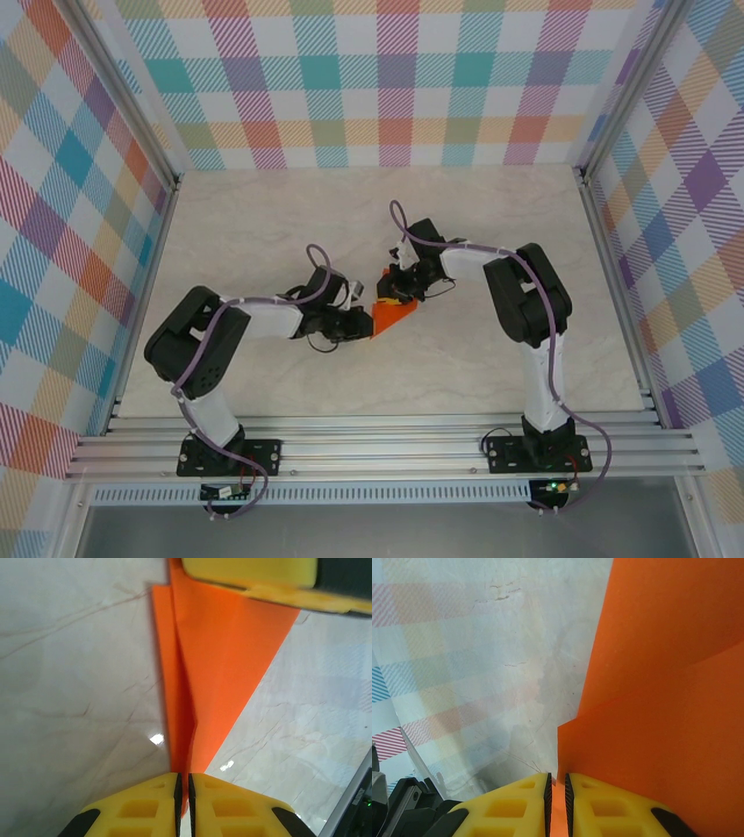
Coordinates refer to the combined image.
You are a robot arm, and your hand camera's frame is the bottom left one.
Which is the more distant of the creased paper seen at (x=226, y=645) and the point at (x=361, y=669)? point at (x=361, y=669)
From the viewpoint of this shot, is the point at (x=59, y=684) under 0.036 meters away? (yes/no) no
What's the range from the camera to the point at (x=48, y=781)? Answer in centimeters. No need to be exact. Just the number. 6
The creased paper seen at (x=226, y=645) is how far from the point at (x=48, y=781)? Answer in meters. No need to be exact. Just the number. 0.08
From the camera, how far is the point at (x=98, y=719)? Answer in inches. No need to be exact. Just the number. 3
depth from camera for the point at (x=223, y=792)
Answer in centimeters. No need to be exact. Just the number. 7
